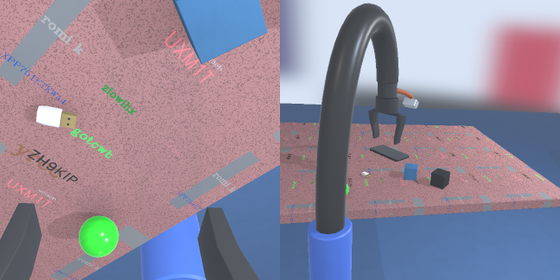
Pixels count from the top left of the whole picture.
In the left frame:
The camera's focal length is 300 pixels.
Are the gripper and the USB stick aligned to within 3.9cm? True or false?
False.
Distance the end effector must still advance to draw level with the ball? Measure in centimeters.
8.7
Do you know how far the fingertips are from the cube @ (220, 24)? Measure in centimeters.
11.6
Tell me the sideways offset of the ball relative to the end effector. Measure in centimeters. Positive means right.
-2.5
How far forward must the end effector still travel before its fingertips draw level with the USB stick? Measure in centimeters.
11.2
